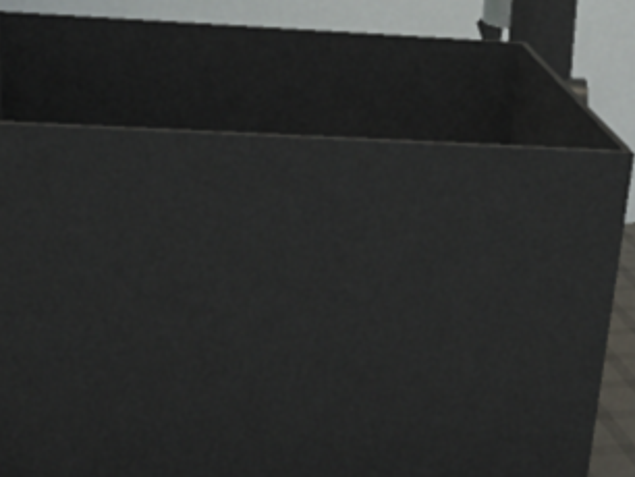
* **the point at (x=297, y=444) camera depth (centimetres):** 63.5
* **the point at (x=306, y=50) z-depth (centimetres):** 85.0
* **the point at (x=175, y=457) observed depth (centimetres):** 63.5
* **true distance the point at (x=306, y=50) to the point at (x=272, y=417) (centimetres):** 33.0
